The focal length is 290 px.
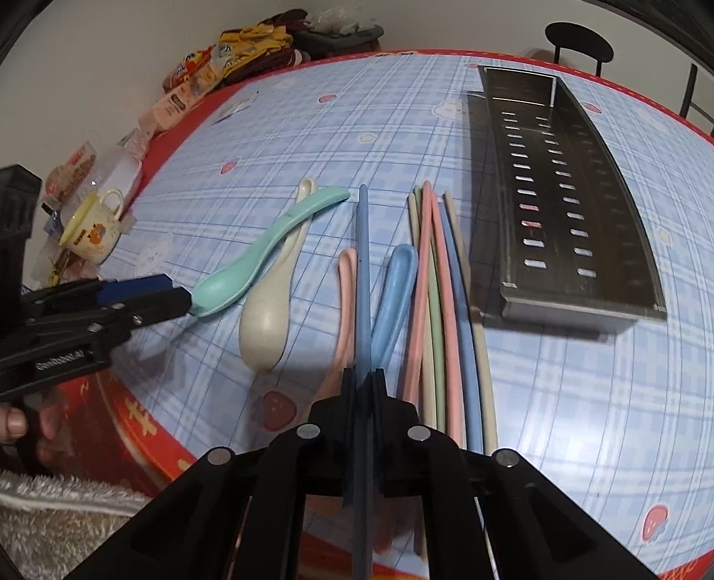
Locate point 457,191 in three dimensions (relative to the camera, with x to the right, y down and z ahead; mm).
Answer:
(73, -72, 192)

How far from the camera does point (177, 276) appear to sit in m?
0.235

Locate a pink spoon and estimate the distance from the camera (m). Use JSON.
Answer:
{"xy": [346, 290], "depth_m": 0.174}

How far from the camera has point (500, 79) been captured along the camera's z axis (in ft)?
0.727

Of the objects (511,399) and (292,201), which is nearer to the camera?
(511,399)

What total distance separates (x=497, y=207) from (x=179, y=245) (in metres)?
0.293

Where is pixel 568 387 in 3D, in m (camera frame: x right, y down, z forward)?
(0.110, 0.050, 0.114)

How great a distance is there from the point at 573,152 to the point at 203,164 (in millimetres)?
440

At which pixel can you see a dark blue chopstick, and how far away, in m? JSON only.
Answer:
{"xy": [363, 252], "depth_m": 0.179}

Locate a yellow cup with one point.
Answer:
(93, 229)

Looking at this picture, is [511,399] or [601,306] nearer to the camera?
[601,306]

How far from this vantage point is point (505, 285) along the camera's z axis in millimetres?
110

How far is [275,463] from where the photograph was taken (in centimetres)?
6.0

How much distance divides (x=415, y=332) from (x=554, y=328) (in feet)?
0.259

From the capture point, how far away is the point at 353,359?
151 mm

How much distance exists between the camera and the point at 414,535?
101 millimetres

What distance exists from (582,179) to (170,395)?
1.203 ft

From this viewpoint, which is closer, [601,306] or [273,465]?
[273,465]

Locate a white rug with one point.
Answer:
[58, 511]

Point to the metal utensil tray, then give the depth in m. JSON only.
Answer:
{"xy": [565, 191], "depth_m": 0.168}

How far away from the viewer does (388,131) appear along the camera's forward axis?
25.0cm

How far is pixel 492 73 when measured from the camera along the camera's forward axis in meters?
0.219

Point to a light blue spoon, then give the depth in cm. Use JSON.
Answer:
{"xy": [396, 290], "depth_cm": 15.7}
